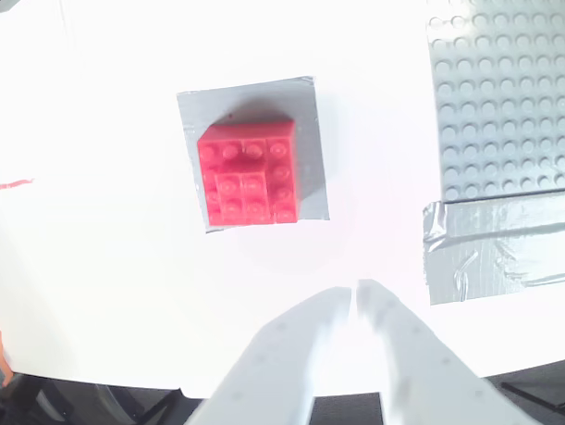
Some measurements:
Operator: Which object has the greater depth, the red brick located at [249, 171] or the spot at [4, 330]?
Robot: spot at [4, 330]
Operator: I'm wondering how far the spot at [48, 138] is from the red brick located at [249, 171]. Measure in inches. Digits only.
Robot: 3.8
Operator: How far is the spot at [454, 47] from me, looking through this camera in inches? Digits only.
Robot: 6.3
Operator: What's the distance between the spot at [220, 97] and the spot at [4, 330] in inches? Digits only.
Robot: 8.0
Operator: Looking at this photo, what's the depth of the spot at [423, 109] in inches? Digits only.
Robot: 6.7
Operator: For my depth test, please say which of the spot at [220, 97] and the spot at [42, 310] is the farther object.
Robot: spot at [42, 310]
